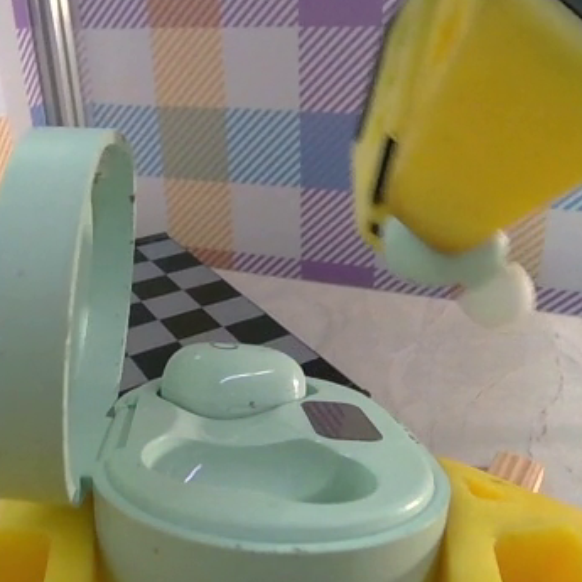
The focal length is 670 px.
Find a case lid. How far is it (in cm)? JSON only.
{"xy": [56, 269], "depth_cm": 5.5}
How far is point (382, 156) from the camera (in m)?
0.122
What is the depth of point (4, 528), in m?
0.067
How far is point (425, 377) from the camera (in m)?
0.534
